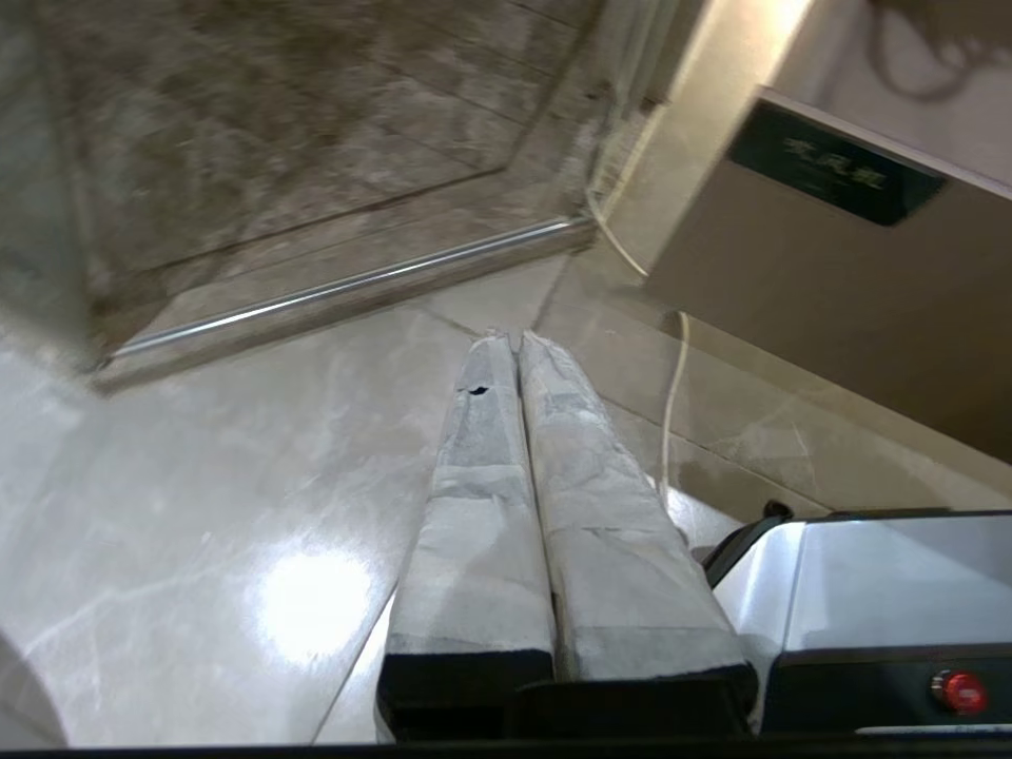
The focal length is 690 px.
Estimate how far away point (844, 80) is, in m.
0.56
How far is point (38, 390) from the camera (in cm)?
80.0
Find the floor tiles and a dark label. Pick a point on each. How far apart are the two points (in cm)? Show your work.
Floor tiles: pixel (147, 473), depth ≈ 76.9 cm
Dark label: pixel (833, 176), depth ≈ 35.5 cm
Gap across the image ≈ 58.0 cm
Depth gap = 76.9 − 35.5 = 41.4 cm
Distance = √(gap across the image² + depth gap²) = √(58.0² + 41.4²) = 71.3 cm
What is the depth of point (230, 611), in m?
0.73
